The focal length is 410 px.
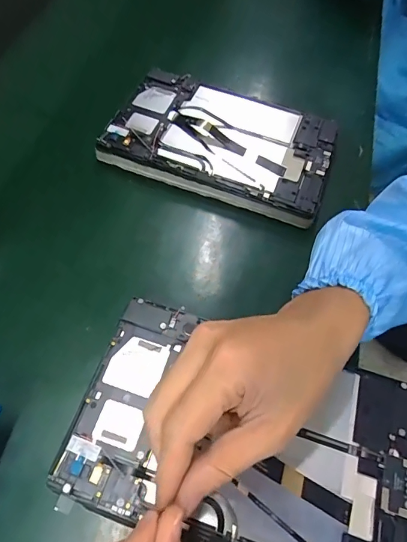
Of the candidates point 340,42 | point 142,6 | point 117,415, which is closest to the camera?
point 117,415

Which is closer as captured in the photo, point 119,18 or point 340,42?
point 340,42

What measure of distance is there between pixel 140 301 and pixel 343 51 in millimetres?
705

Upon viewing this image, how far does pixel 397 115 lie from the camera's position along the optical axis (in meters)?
0.755

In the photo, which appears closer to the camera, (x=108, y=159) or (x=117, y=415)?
(x=117, y=415)

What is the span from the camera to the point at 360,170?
0.472 metres

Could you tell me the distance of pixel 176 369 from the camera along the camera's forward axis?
0.223 metres

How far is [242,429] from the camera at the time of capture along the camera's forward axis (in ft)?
0.739

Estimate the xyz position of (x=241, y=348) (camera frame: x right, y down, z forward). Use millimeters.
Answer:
(19, 40, 213)

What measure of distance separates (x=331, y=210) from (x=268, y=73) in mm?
673

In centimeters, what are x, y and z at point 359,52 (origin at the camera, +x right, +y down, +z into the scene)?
(28.3, -39.8, 74.0)

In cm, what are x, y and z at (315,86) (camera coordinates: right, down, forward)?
(24.3, -40.0, 88.3)

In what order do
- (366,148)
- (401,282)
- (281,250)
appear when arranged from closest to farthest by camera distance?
(401,282) < (281,250) < (366,148)

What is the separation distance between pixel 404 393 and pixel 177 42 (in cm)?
101.7

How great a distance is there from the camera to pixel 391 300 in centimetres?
28.0

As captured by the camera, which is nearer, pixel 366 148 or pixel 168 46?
pixel 366 148

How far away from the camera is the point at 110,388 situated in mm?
315

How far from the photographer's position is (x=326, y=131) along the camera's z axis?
18.23 inches

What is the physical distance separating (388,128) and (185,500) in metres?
0.770

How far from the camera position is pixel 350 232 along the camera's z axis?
302mm

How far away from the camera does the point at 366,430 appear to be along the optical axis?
31.2cm

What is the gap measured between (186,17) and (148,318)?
0.878 metres
